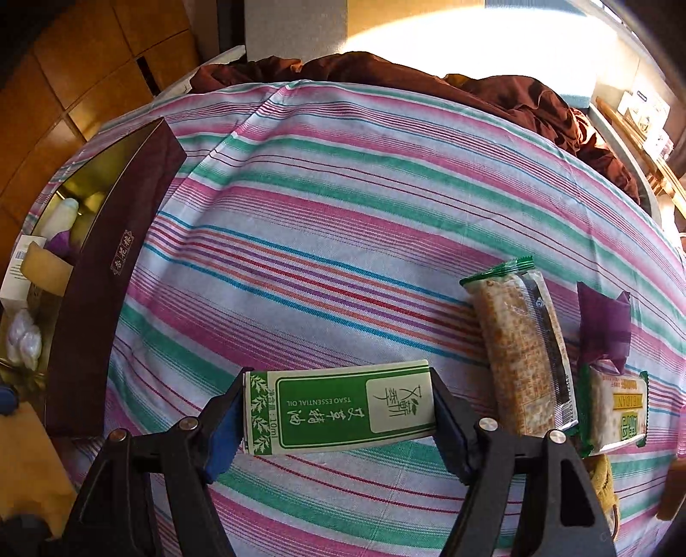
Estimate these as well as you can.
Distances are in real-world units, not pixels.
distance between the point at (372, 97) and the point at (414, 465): 31.9 cm
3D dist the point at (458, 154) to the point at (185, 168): 24.7 cm
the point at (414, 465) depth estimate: 10.3 cm
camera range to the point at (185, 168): 19.7 cm
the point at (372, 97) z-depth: 22.2 cm
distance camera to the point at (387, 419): 8.6 cm
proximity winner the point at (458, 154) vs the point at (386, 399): the point at (386, 399)
